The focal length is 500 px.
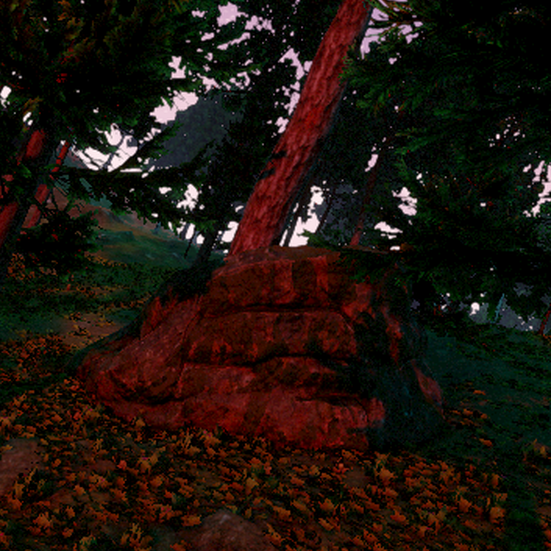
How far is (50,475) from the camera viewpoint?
882 centimetres

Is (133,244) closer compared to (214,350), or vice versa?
(214,350)

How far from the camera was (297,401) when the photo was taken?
12.5 metres

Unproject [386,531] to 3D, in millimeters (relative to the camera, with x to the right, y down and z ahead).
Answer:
(1760, 4171, 8351)

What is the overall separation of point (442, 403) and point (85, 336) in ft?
48.1

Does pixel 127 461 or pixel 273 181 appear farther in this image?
pixel 273 181

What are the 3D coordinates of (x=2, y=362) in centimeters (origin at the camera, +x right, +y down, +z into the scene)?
(-932, 297, 1613)

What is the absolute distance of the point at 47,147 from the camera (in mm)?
11739

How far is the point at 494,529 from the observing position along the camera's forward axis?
9058mm

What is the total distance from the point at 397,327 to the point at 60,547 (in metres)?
9.63

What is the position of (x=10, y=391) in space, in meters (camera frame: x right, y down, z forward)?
(-7.70, 3.34, 13.74)

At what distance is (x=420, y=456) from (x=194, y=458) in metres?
5.38

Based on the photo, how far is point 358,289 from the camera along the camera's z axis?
13.3 metres

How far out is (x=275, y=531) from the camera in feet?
25.0

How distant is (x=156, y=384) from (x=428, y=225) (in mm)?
9524

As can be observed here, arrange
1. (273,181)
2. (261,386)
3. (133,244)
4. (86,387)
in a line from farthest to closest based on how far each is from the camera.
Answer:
(133,244)
(273,181)
(86,387)
(261,386)

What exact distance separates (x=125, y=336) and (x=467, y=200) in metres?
11.5

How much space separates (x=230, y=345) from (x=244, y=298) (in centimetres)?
126

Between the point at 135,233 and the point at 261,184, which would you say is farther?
the point at 135,233

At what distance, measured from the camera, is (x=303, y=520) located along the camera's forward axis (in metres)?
7.83

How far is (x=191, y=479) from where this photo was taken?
9910 millimetres

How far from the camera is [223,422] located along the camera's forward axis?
12.6 meters

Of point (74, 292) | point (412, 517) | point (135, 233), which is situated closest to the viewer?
point (412, 517)
